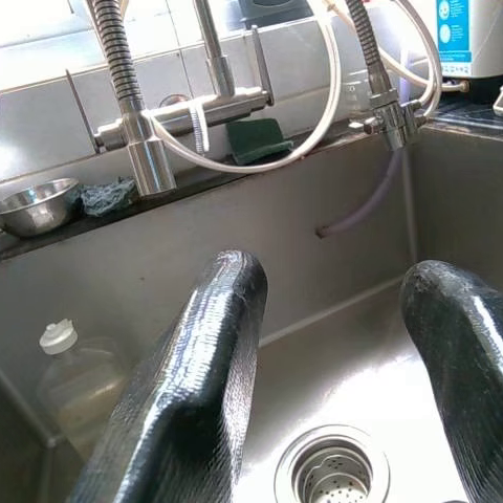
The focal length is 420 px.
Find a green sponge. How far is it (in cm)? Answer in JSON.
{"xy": [257, 138], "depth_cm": 49.3}
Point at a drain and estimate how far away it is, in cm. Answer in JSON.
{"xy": [333, 465], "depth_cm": 41.2}
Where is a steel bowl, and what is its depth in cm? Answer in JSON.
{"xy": [38, 210], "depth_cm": 38.9}
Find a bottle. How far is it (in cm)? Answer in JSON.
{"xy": [80, 388], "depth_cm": 39.2}
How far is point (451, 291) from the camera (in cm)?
7.9
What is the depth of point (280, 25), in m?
0.485
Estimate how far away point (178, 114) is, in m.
0.422
